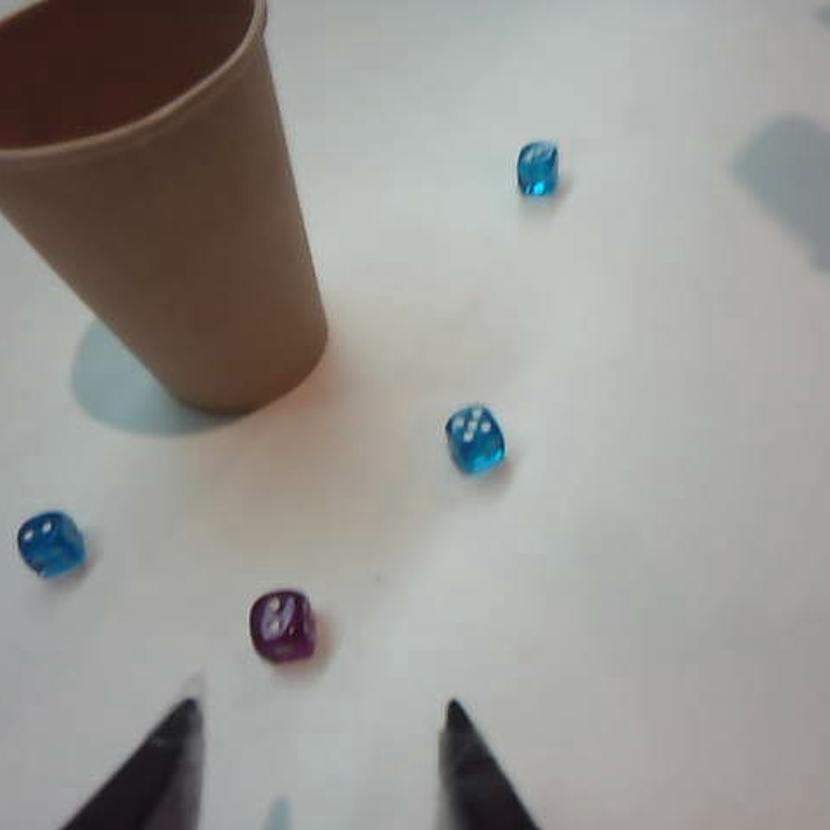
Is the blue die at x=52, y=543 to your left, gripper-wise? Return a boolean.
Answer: True
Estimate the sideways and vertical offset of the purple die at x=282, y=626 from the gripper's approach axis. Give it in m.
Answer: left 0.016, down 0.043
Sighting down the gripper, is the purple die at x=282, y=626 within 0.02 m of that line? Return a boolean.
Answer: False
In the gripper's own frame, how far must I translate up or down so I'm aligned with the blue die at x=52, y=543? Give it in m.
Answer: down 0.044
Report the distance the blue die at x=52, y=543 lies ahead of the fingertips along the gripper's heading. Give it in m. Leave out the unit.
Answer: 0.092
